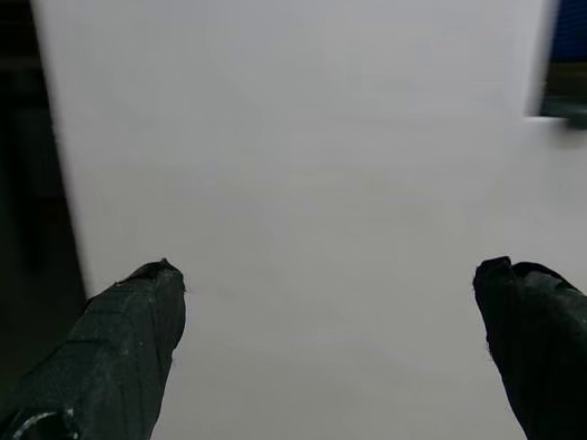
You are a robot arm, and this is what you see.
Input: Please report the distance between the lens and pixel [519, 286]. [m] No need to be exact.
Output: 0.09
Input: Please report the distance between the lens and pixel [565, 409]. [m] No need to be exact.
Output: 0.07
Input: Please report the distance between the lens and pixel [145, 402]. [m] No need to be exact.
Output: 0.08
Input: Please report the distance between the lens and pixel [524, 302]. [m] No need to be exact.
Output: 0.08
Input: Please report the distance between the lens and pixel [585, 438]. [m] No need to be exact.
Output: 0.07
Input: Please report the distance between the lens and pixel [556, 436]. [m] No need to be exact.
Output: 0.07
